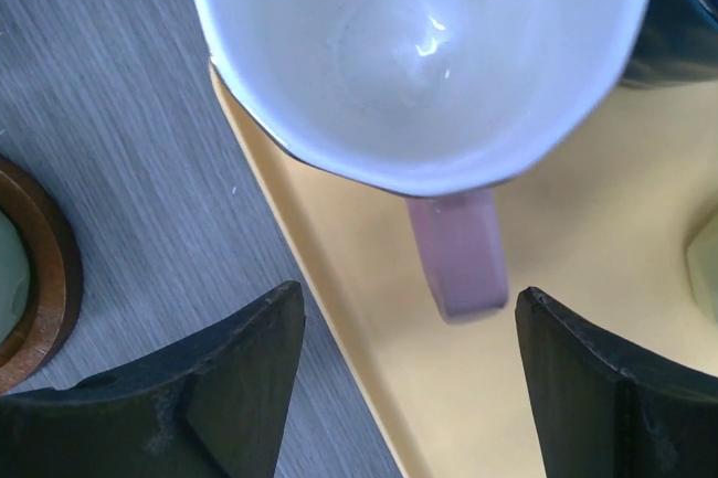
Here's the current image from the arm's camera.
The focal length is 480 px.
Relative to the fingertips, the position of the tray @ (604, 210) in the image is higher.
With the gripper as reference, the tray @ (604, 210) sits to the right.
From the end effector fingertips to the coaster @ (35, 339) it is 15.4 centimeters.
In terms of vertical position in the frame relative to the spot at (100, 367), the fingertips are further up.
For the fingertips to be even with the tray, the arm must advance 6.3 centimeters.
